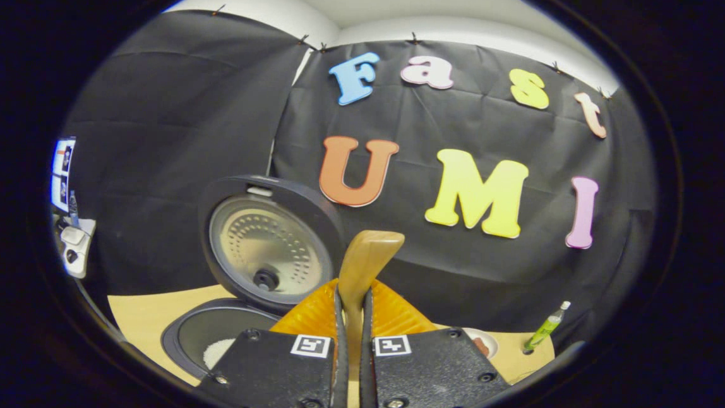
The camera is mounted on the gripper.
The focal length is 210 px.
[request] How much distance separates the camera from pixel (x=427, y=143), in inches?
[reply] roughly 27 in
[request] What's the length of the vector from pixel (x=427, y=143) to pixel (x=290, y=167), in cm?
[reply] roughly 58 cm
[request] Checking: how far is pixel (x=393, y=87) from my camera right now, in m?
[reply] roughly 0.73 m
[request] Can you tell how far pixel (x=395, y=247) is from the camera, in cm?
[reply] roughly 11 cm
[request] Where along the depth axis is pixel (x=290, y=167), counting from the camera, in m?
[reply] roughly 0.84 m
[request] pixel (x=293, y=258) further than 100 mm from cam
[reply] yes
